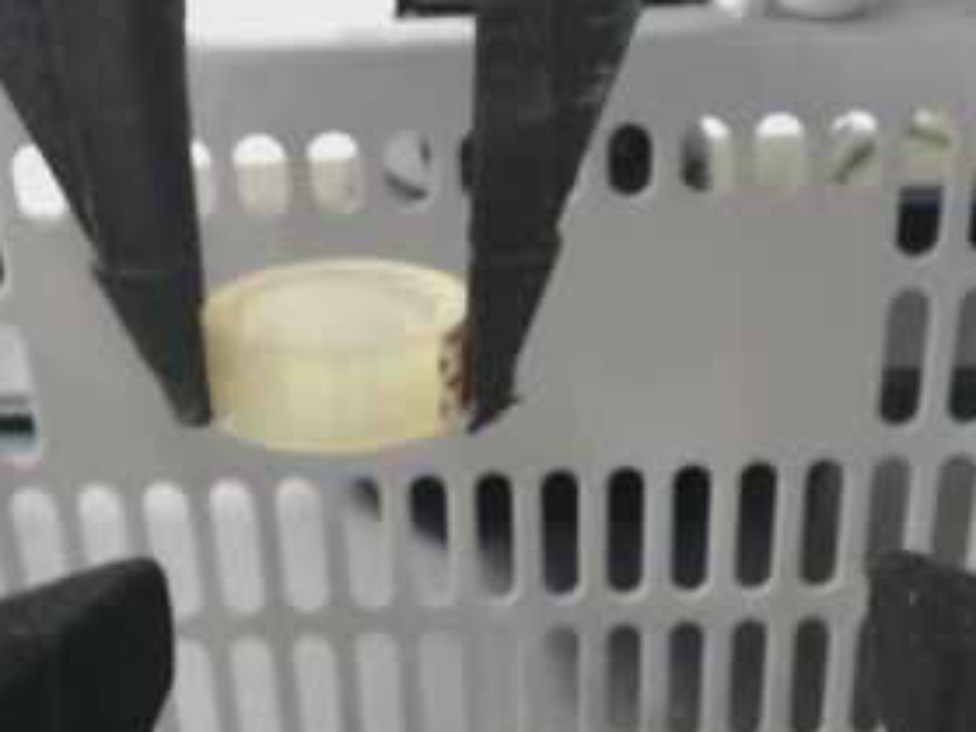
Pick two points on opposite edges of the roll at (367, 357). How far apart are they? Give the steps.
Actual span ≈ 3.2 cm
Edges: (208, 357), (463, 357)
Span in the image = 463 − 208 = 255 px
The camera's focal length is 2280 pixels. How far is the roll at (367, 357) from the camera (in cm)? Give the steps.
Depth = focal length × actual span ÷ span in the image = 2280 × 3.2 ÷ 255 = 28.6 cm
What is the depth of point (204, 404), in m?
0.29
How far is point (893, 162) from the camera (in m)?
0.39
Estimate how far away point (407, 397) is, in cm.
28.9
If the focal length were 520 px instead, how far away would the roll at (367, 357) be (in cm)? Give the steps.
Depth = focal length × actual span ÷ span in the image = 520 × 3.2 ÷ 255 = 6.5 cm
